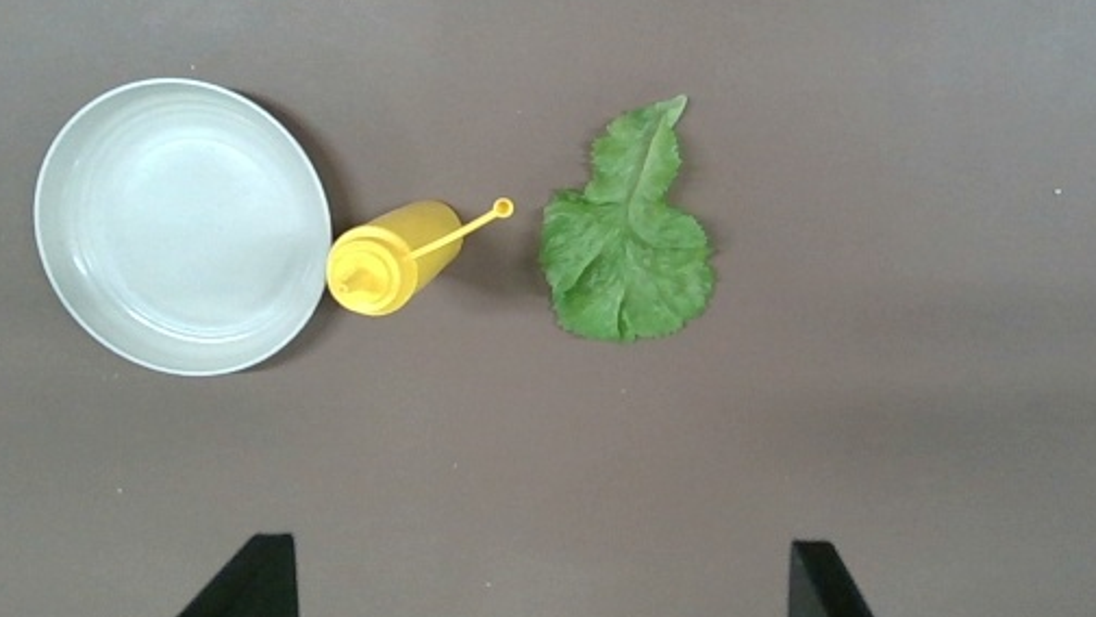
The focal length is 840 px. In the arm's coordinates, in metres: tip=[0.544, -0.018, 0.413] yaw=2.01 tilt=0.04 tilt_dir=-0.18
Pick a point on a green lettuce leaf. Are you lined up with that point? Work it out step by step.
Green lettuce leaf: pixel (627, 259)
Where the gripper would land: (598, 254)
Gap right in the image ≈ 0.019 m
Gap up in the image ≈ -0.004 m
Image right, in the arm's axes = (cos(yaw), sin(yaw)) = (cos(2.01), sin(2.01)) = (-0.425, 0.905)
Image up, in the arm's axes = (-sin(yaw), cos(yaw)) = (-0.905, -0.425)
Move = gap right · image right + gap up · image up = 0.019 · (-0.425, 0.905) + (-0.004) · (-0.905, -0.425) = (-0.004, 0.019) m
Target = tip + move = (0.544, -0.018) + (-0.004, 0.019) = (0.540, 0.001) m
Length of the move = √((-0.004)² + 0.019²) = 0.019 m
Lined up (within 0.02 m)? 0.019 < 0.02, so yes
